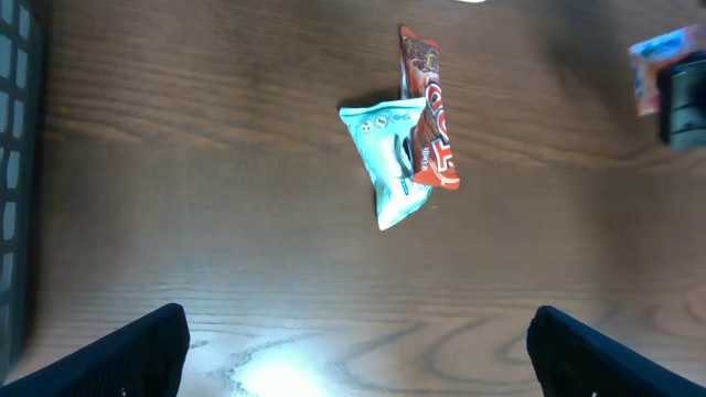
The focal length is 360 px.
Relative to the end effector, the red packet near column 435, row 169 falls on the right.
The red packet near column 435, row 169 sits 33.4 cm from the camera.
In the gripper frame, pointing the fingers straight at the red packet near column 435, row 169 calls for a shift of 7.3 cm right and 5.0 cm down.
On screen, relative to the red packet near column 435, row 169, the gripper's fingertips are lower.
